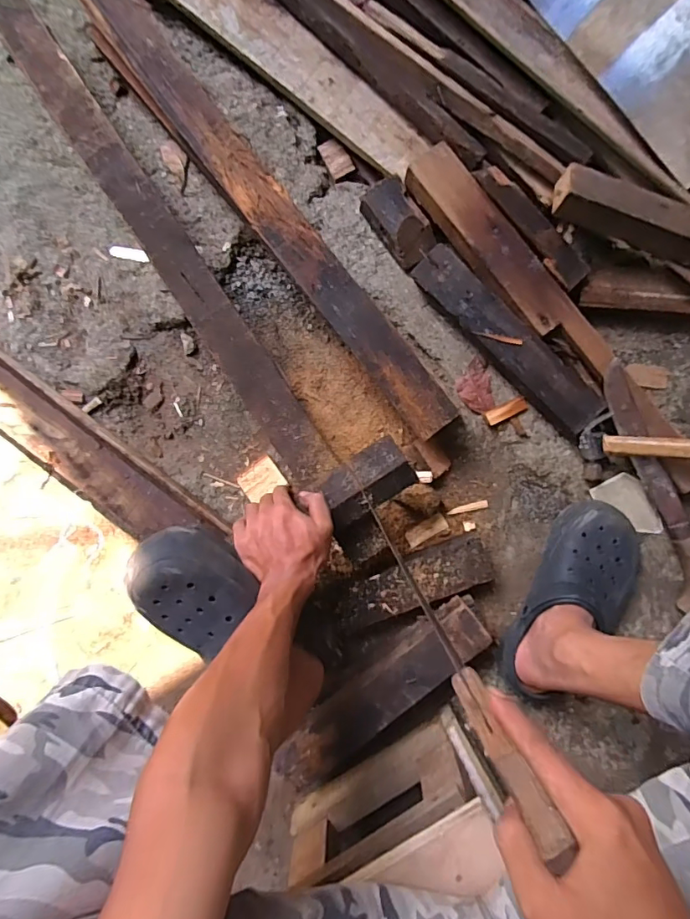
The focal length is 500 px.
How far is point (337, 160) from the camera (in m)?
0.73
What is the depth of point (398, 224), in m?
0.68
